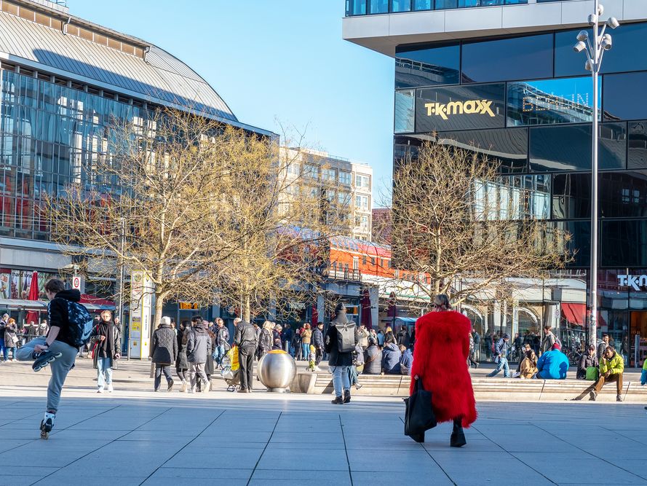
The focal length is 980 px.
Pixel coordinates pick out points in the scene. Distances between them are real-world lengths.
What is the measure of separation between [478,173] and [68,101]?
34695 millimetres

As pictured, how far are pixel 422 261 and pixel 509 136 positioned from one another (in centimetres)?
926

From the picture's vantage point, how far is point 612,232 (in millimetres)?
41067

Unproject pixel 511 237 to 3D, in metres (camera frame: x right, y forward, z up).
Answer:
(7.58, 39.68, 0.23)

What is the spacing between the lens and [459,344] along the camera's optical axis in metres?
10.9

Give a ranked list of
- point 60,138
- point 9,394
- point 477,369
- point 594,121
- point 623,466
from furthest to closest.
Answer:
point 60,138 → point 477,369 → point 594,121 → point 9,394 → point 623,466

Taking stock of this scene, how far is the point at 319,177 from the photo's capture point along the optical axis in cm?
4019

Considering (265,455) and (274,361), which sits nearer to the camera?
(265,455)

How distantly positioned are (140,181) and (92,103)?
1508 inches

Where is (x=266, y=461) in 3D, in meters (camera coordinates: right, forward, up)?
(-0.53, 9.14, -2.03)

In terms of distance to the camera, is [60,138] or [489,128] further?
[60,138]

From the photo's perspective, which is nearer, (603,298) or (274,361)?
(274,361)

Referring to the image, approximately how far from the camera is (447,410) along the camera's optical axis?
34.7 feet

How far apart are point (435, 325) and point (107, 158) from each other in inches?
2032

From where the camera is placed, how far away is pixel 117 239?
38.0 meters

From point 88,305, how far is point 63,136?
565 inches

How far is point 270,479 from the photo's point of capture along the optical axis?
808 centimetres

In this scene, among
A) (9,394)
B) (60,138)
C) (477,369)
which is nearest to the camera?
(9,394)

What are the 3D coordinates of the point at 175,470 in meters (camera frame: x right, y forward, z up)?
(-1.27, 8.47, -1.95)

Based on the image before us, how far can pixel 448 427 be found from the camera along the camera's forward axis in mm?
13476

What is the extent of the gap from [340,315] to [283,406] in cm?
179

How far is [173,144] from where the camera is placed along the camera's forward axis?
1324 inches

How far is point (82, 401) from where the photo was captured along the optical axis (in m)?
16.2
